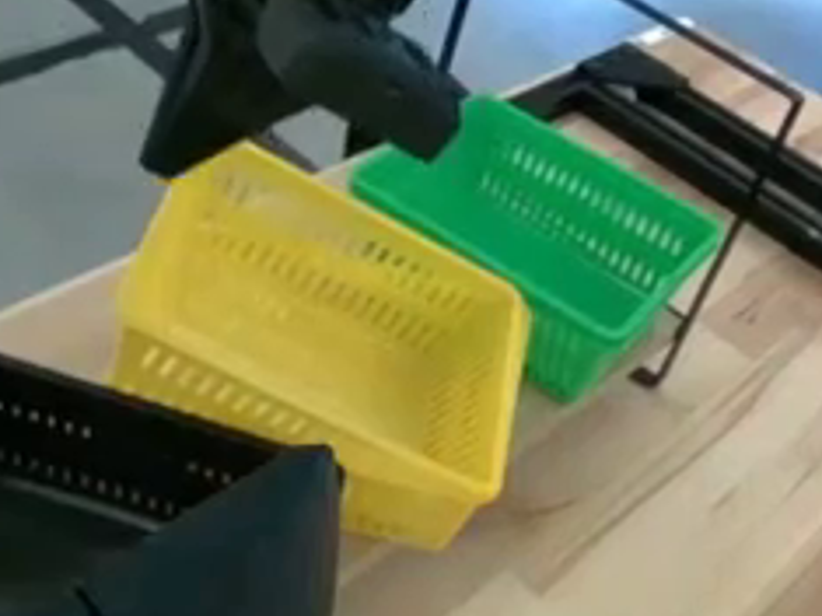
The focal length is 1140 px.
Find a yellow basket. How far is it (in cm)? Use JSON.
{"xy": [320, 330], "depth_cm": 51.1}
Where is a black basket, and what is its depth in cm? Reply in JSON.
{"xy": [15, 470], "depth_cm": 43.5}
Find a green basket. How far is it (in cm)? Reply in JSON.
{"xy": [536, 208], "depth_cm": 60.1}
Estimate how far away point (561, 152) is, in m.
0.588
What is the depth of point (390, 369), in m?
0.509
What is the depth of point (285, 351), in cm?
50.0
